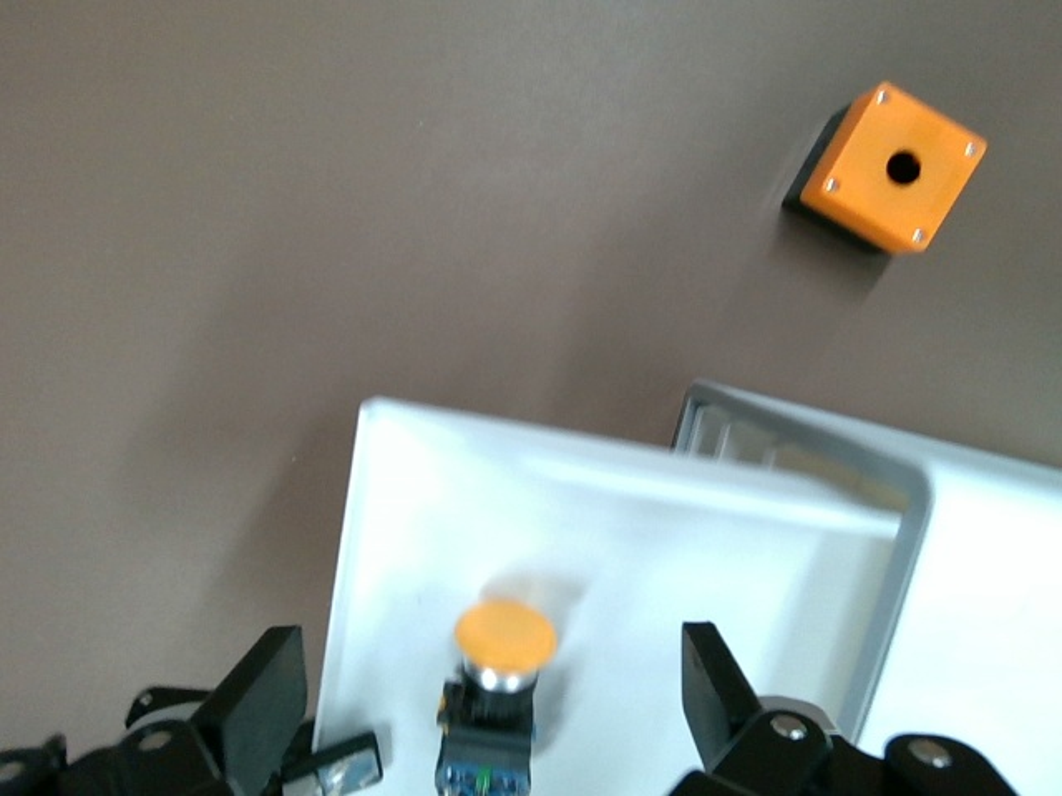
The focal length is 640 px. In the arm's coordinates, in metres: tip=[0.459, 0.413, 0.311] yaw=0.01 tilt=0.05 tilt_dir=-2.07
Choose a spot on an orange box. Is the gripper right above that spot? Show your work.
Orange box: at (890, 165)
Where the gripper would land: (511, 515)
Gap right in the picture ≈ 0.230 m
Gap up in the picture ≈ 0.166 m
Picture right, in the arm's axes = (cos(yaw), sin(yaw)) = (cos(0.01), sin(0.01)) = (1.000, 0.010)
Picture up, in the arm's axes = (-sin(yaw), cos(yaw)) = (-0.010, 1.000)
Move = gap right · picture right + gap up · picture up = 0.230 · (1.000, 0.010) + 0.166 · (-0.010, 1.000) = (0.228, 0.168) m
Target = tip + move = (0.459, 0.413) + (0.228, 0.168) = (0.687, 0.581) m
Length of the move = √(0.228² + 0.168²) = 0.283 m
Lined up (within 0.02 m)? 0.283 ≥ 0.02, so no
